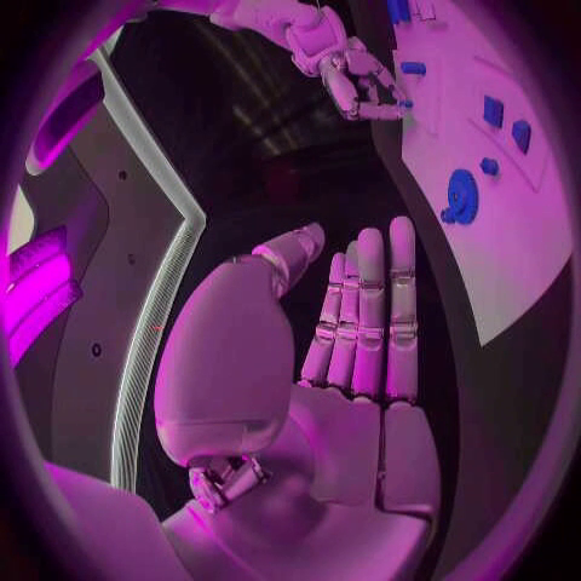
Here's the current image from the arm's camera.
Prompt: I want to know how far the spot at pixel (190, 243) is from the camera. I need it in centimetres.
Response: 144.9 cm.

Prompt: Which one is farther, camera-wise: the spot at pixel (151, 253) or the spot at pixel (427, 201)?
Response: The spot at pixel (151, 253).

Prompt: How much distance lies between the spot at pixel (193, 242) and the spot at pixel (151, 253), point to point in centimetres?
Response: 43.4 cm.

Prompt: What's the camera's distance to the spot at pixel (193, 242) in centimetres?
Response: 147.1 cm.

Prompt: Estimate the true distance between the spot at pixel (427, 201) and the spot at pixel (423, 197). I need it in centimetres.
Response: 2.4 cm.

Prompt: From where the camera sits, does the spot at pixel (406, 187) lie nearer than the spot at pixel (410, 131)? Answer yes or no.
Response: No.

Prompt: Taking depth into account, what's the distance between the spot at pixel (410, 131) and the spot at pixel (406, 187) in centimetres?
Response: 13.3 cm.

